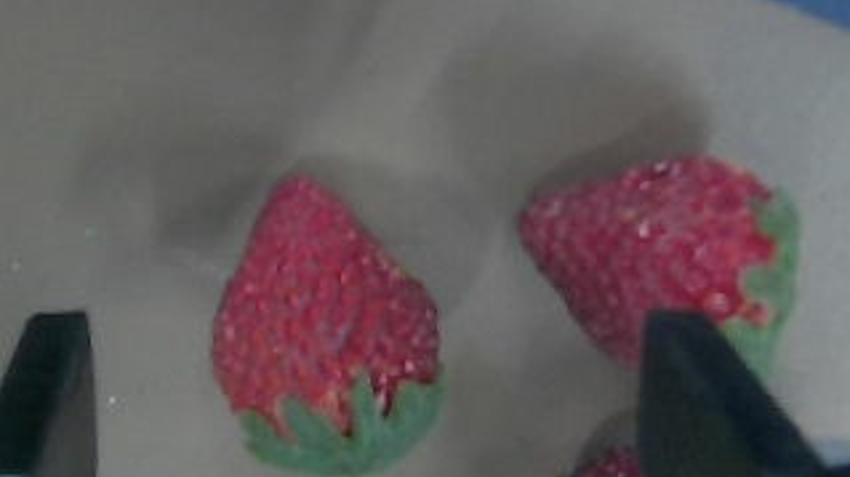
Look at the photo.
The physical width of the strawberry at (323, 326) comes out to 2.9 cm.
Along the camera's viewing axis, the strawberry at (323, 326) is 15.9 cm out.
